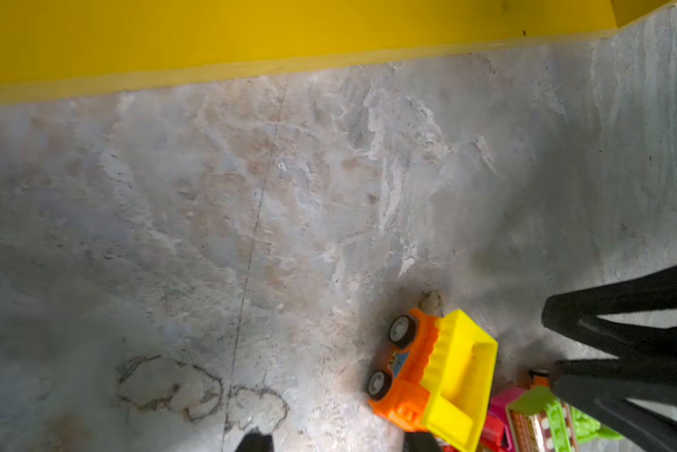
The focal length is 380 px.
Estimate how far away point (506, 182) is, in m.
0.21
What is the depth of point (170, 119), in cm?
13.3
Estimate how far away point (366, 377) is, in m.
0.16
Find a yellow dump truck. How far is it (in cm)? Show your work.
Pixel: (440, 377)
Edge pixels: (391, 355), (489, 393)
Size in pixels = √((489 − 391)² + (393 − 355)²) = 105 px
True size ≈ 3.9 cm
Depth = focal length × true size / size in pixels = 380 × 3.9 / 105 = 14.1 cm
